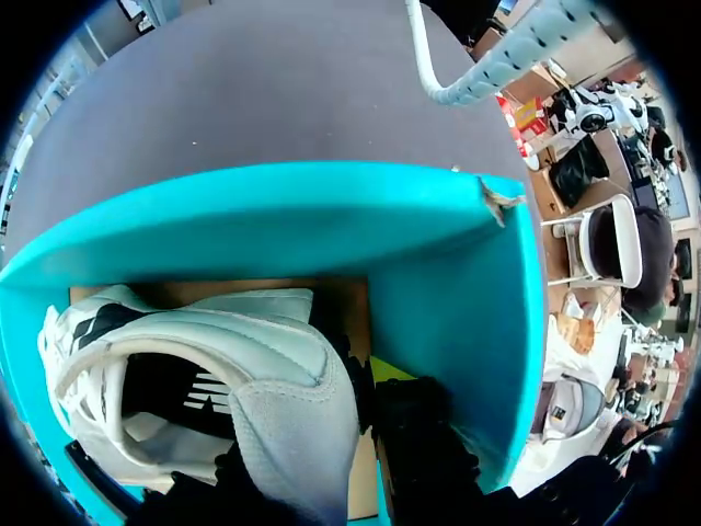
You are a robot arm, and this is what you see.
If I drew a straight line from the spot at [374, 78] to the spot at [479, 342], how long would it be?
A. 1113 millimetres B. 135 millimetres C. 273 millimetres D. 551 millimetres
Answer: C.
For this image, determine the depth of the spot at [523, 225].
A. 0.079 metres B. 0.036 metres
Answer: B.
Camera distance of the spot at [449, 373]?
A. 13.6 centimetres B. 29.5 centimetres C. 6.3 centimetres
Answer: C.
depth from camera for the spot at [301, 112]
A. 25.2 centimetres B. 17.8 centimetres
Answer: B.
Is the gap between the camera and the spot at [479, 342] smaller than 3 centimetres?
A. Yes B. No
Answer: B.
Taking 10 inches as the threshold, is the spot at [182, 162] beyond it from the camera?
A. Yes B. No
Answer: B.
